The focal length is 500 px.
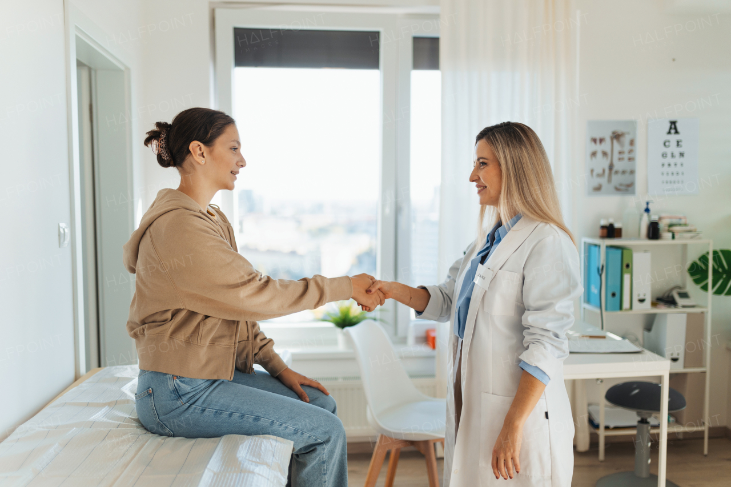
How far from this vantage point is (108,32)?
211 centimetres

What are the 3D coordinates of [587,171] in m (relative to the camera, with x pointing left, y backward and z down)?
(-1.30, -2.90, -0.42)

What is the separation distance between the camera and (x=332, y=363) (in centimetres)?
278

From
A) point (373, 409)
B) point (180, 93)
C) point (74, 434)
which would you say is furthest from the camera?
point (180, 93)

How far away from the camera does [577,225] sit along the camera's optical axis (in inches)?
110

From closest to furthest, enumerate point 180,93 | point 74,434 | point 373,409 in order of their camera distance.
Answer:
point 74,434, point 373,409, point 180,93

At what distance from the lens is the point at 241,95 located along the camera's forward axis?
2865 millimetres

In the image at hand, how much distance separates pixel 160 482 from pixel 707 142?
332cm

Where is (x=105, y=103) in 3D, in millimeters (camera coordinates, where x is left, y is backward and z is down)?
(1215, -2320, -655)

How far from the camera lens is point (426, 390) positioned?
2.78 meters

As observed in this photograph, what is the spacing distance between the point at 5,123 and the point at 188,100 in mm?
1439

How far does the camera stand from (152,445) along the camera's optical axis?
1260 mm

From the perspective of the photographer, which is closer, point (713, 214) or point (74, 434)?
point (74, 434)

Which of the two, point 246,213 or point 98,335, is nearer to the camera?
point 98,335

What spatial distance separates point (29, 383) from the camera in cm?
146

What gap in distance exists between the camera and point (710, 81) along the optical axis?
9.70 ft

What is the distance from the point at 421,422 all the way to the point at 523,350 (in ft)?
2.59

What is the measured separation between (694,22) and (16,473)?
3.75m

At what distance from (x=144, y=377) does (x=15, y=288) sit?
445mm

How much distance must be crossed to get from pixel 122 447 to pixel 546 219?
1273 millimetres

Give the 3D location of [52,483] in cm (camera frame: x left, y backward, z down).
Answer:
(68, -107, 52)

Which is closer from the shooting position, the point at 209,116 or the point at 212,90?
the point at 209,116

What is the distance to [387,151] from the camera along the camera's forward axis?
9.36 feet
